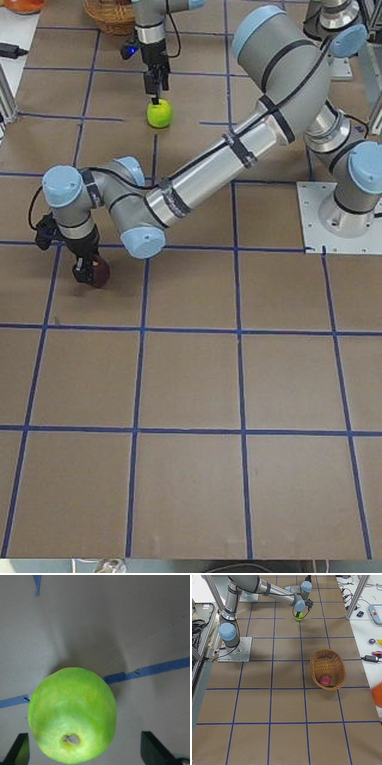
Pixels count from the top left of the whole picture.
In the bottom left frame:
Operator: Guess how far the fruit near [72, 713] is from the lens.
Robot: 13.4cm
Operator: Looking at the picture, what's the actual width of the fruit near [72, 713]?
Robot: 7.4cm
